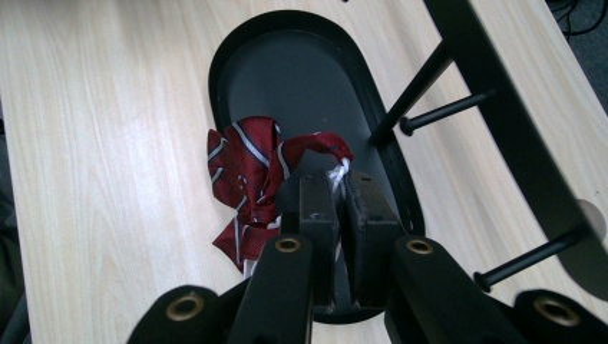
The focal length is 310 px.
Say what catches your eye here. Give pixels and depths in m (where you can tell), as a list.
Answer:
- bow (247, 168)
- peg rack (502, 113): 0.128 m

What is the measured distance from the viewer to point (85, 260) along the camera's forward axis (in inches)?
10.97

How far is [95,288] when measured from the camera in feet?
0.900

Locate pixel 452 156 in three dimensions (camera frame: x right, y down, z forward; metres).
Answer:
(0.153, -0.016, 0.317)

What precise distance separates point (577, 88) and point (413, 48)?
18.7 centimetres

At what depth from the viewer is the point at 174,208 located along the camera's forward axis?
0.962 ft

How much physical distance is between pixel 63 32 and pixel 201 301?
0.392 m

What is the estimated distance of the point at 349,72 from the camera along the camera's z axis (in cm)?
32.4

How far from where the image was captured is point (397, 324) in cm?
7.0

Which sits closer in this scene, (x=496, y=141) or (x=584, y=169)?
(x=496, y=141)

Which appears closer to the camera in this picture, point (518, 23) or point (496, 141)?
point (496, 141)

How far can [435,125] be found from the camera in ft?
1.059

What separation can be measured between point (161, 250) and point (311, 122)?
18.7 cm

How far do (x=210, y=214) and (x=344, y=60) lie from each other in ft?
0.679

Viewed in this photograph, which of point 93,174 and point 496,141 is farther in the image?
point 93,174

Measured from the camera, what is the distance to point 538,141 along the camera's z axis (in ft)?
0.381

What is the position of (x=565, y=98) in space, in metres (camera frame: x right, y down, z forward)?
(0.289, -0.082, 0.339)

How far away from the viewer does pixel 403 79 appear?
0.332 metres
